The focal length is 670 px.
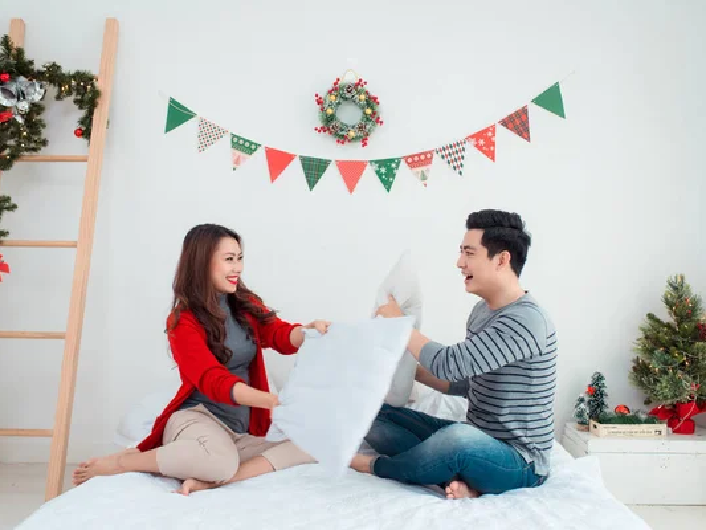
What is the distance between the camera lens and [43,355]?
10.2ft

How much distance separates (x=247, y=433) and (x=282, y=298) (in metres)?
1.08

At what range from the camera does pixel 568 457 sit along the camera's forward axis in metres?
2.13

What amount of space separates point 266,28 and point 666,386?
2393mm

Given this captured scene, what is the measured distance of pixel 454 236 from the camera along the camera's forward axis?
315 centimetres

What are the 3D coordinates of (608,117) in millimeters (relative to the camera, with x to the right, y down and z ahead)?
(1206, -697, 3167)

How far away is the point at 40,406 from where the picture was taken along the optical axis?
3.11 meters

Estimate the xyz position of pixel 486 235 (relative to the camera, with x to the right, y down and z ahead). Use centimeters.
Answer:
(40, -9, 202)

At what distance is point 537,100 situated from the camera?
3.15 meters

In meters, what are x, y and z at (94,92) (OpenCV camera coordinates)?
(-1.14, -0.76, 2.91)

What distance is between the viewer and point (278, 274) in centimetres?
315

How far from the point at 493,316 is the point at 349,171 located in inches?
53.6

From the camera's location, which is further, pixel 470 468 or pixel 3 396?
pixel 3 396

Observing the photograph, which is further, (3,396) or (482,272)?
(3,396)

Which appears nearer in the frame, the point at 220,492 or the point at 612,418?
the point at 220,492

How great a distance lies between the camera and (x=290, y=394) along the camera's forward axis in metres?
1.79

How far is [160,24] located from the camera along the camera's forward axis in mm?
3143

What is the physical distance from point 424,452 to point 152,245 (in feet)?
6.09

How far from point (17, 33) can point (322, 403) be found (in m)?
2.46

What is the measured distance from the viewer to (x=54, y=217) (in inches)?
123

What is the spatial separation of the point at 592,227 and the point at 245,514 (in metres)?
2.25
